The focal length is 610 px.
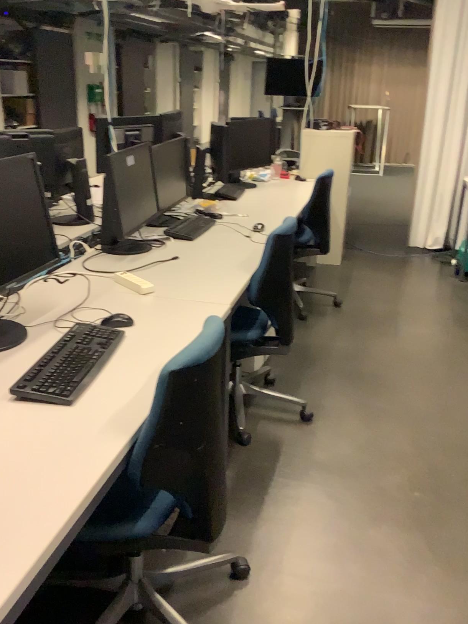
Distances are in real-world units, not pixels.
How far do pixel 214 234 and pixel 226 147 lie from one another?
147 centimetres

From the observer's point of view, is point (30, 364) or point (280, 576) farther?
point (280, 576)

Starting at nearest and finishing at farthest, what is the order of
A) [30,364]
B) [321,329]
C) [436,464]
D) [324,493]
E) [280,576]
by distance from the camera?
[30,364] < [280,576] < [324,493] < [436,464] < [321,329]

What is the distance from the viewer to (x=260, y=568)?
1.99 meters

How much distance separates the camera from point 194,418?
1.45 m

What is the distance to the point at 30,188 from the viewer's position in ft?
6.16

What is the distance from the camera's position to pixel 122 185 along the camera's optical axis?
114 inches

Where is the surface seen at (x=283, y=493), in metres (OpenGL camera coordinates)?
(0.19, -0.70, -2.36)

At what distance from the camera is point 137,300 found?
2.22 metres

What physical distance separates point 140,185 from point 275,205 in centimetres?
109

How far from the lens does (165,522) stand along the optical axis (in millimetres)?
1605

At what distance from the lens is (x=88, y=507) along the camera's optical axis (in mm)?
1213

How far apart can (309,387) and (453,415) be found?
706 mm

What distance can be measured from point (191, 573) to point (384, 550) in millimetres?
660

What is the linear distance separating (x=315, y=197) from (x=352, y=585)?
2.83 metres

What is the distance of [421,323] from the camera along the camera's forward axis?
4.05 m

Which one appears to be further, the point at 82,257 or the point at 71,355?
the point at 82,257

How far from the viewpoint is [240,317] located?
2.61m

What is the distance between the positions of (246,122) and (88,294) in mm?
2857

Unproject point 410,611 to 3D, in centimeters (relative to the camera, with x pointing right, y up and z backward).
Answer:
(53, -90, -186)

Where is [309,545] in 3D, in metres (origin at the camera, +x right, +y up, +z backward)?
(0.26, -0.79, -2.09)

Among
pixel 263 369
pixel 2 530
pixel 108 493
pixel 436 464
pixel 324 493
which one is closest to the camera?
pixel 2 530

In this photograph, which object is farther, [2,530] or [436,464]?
[436,464]
